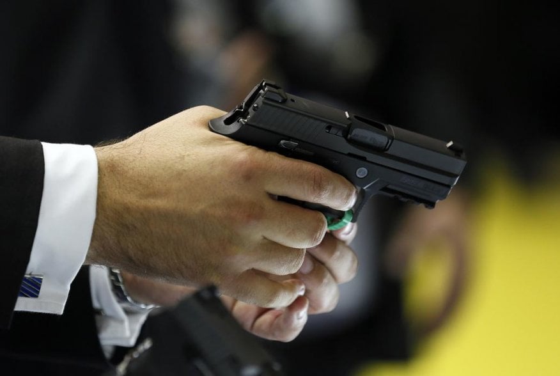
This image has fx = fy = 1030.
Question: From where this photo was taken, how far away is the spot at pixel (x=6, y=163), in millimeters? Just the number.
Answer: 610

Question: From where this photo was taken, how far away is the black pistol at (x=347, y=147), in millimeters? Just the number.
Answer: 674

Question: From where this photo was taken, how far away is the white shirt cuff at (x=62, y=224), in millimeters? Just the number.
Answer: 615

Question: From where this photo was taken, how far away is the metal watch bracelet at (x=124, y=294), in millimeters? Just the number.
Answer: 800

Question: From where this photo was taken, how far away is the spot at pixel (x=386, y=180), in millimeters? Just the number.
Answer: 699

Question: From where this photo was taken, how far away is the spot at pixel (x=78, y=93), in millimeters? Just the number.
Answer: 1086

